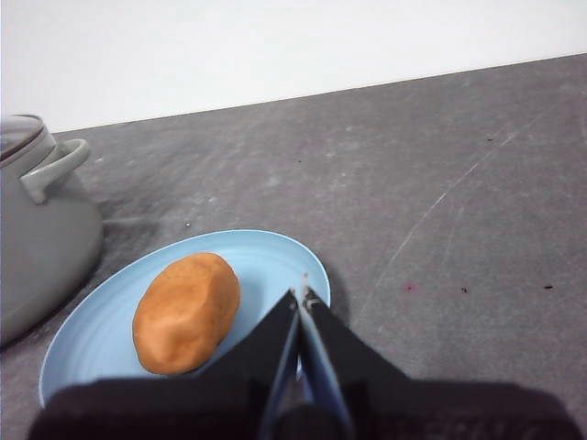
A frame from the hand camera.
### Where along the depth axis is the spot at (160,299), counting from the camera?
around 25.4 cm

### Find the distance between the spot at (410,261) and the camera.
around 32.5 cm

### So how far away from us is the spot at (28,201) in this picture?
around 31.8 cm

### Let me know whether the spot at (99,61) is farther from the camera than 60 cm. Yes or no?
yes

